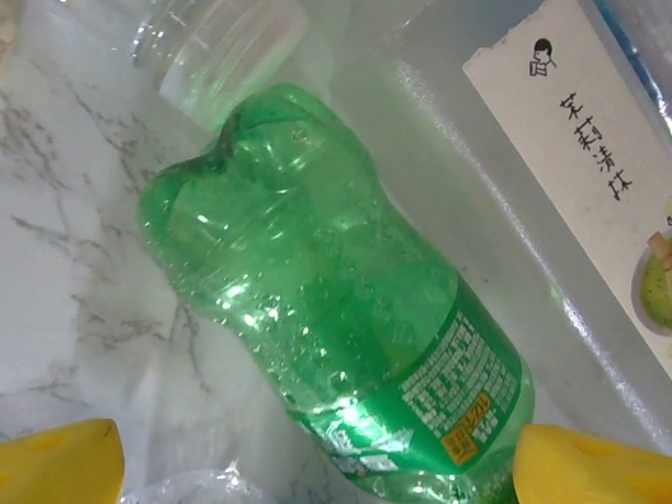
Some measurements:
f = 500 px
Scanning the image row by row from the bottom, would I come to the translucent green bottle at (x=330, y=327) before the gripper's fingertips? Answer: No.
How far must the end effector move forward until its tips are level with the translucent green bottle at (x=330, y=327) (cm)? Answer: The forward distance from the fingertips along the gripper's axis to the translucent green bottle at (x=330, y=327) is 2.8 cm.
